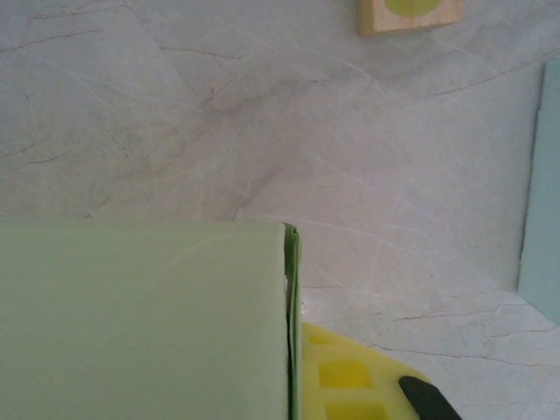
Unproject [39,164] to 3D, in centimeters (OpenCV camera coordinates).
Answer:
(-8.6, -1.7, 12.4)

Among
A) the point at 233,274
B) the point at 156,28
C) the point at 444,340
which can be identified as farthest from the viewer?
the point at 444,340

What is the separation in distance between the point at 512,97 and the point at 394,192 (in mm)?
57

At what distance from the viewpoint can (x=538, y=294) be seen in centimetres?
14.6

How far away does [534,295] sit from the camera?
0.149 metres

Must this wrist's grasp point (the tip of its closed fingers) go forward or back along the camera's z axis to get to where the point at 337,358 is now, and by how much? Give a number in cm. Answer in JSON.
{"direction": "back", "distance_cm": 2.2}

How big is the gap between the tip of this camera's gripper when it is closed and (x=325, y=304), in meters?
0.063

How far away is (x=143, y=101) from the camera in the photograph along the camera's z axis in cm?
12.1

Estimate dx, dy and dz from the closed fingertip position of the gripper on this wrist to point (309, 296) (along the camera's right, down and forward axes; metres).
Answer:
(0.013, 0.002, 0.057)

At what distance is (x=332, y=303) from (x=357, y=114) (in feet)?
0.265

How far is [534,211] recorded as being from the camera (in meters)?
0.144

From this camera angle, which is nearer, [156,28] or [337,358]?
[337,358]

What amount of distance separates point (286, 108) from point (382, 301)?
0.094 m

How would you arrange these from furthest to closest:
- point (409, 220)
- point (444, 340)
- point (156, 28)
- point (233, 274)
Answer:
point (444, 340), point (409, 220), point (156, 28), point (233, 274)

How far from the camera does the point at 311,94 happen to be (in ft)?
0.410

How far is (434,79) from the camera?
12.7 cm

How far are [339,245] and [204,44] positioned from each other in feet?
0.301

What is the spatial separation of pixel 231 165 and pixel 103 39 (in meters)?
0.060

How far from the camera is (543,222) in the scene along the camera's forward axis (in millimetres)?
139

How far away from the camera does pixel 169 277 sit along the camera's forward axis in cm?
5.0

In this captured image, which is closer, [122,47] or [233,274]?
[233,274]

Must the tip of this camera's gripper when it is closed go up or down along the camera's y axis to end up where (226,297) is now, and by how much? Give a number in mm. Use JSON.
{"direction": "up", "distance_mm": 23}

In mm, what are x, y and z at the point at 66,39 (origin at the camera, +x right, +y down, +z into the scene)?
(-70, -57, 113)

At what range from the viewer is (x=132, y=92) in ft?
0.392

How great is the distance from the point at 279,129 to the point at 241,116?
0.015m

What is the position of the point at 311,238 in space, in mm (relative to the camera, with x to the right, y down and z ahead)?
(15, 11, 142)
